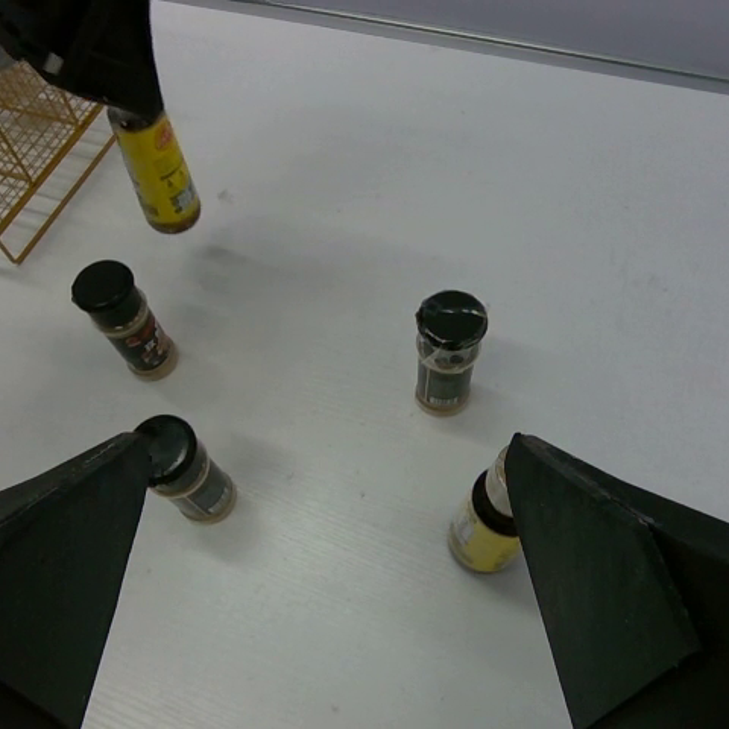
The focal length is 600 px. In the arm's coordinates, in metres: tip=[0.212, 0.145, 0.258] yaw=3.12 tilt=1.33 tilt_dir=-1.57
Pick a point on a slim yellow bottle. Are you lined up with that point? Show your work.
Slim yellow bottle: pixel (157, 167)
Spot straight below the gripper: (364, 584)
Gap right in the picture ≈ -0.125 m
Gap up in the picture ≈ 0.247 m
Picture right, in the arm's axes = (cos(yaw), sin(yaw)) = (cos(3.12), sin(3.12)) = (-1.000, 0.022)
Picture up, in the arm's axes = (-sin(yaw), cos(yaw)) = (-0.022, -1.000)
Move = gap right × picture right + gap up × picture up = -0.125 × (-1.000, 0.022) + 0.247 × (-0.022, -1.000) = (0.120, -0.250) m
New position = tip + move = (0.212, 0.145) + (0.120, -0.250) = (0.332, -0.105) m
Length of the move = √(0.120² + (-0.250)²) = 0.277 m
Lined up (within 0.02 m)? 0.277 ≥ 0.02, so no
